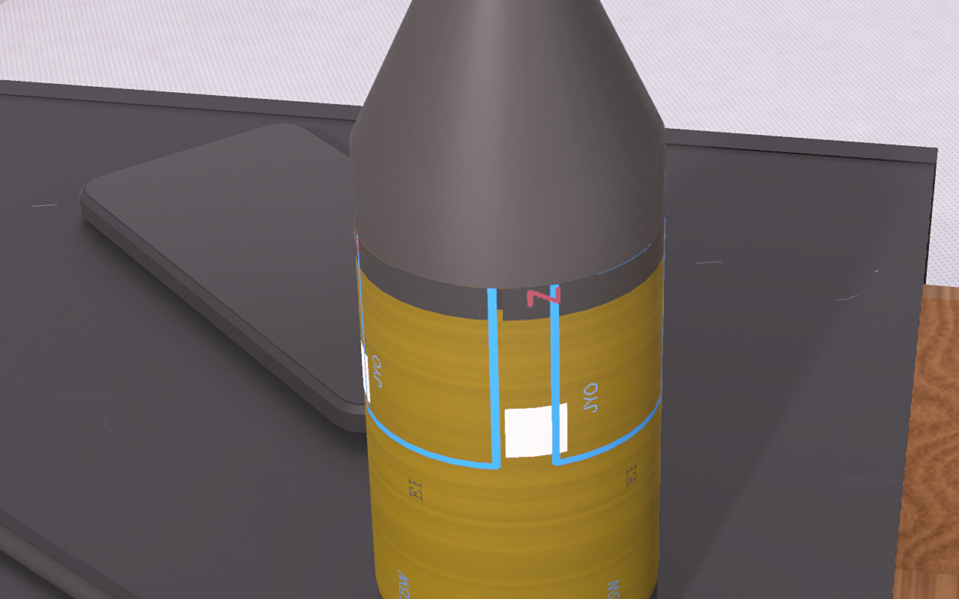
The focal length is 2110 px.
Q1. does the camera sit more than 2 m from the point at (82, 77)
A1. yes

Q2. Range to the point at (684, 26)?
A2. 4.019 m

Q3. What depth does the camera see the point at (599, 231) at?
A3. 0.356 m

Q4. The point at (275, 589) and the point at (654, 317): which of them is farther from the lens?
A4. the point at (275, 589)

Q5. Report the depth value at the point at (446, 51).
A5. 0.350 m

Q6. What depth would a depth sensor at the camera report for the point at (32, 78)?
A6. 3.883 m

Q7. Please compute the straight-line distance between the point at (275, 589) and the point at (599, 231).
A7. 0.126 m

